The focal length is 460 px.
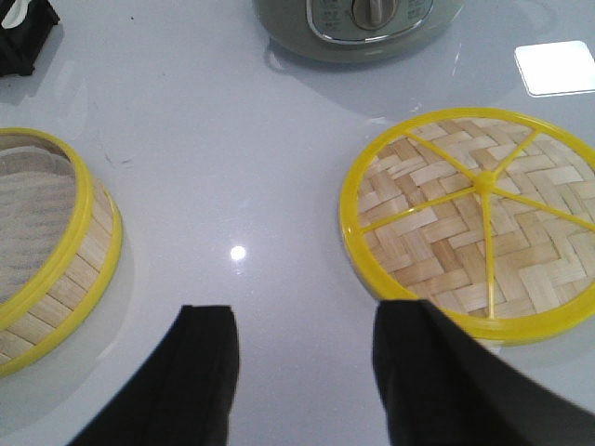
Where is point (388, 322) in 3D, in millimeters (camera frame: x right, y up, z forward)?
(20, -24, 100)

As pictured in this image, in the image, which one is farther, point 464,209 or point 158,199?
point 158,199

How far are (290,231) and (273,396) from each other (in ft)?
0.450

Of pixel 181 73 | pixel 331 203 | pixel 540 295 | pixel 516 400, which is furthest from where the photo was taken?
pixel 181 73

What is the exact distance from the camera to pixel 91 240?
37.4 centimetres

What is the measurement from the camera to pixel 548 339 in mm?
323

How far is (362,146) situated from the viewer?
44.9 centimetres

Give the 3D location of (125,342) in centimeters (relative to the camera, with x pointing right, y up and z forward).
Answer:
(-13.5, -10.4, 36.7)

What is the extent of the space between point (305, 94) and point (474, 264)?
0.869ft

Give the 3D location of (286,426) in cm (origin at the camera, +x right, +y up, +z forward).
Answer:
(-0.5, -14.7, 31.7)

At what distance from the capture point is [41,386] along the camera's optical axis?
0.356 m

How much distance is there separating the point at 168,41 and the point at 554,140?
0.458 m

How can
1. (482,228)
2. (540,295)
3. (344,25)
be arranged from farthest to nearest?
(344,25) > (482,228) > (540,295)

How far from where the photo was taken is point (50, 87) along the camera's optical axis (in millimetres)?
569

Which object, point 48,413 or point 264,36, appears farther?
point 264,36

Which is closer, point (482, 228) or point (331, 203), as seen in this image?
point (482, 228)

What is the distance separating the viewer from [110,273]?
1.302 ft

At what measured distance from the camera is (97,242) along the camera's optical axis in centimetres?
38.1

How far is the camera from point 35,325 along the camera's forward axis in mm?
345

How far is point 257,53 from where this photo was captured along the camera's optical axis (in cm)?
55.2

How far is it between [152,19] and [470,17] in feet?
1.336

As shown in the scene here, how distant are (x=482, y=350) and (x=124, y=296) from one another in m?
0.358

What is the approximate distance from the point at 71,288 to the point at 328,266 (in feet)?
0.670
